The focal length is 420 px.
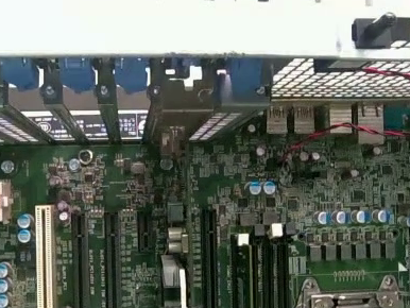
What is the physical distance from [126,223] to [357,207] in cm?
15.6

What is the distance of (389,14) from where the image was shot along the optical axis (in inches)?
5.34

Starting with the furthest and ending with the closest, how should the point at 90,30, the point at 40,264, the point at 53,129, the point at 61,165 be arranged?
the point at 61,165
the point at 40,264
the point at 53,129
the point at 90,30

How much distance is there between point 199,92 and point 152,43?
0.05m

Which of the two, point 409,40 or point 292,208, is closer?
point 409,40

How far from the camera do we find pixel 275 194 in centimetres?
28.3

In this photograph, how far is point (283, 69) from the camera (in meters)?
0.20

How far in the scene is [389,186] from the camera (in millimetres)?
298

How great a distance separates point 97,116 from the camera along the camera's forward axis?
0.616ft

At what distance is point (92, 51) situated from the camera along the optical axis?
0.12 meters

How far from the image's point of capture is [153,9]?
0.12 metres

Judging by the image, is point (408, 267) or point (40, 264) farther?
point (408, 267)

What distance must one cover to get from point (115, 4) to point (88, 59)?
0.03 meters

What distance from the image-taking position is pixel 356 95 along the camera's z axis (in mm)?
257

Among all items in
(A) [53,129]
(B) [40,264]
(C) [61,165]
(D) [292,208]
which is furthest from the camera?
(D) [292,208]

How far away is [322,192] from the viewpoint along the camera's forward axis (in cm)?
28.9

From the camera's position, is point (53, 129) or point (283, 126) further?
point (283, 126)

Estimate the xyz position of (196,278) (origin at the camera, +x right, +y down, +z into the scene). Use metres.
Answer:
(-0.006, 0.081, 0.267)

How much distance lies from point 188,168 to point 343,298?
13.5cm

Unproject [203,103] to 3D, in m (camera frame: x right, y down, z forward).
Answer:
(-0.001, -0.020, 0.171)

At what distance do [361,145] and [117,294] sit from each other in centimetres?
19.2

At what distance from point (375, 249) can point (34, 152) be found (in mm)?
233

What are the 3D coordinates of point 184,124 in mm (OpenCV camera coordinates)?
(-10, -13, 199)
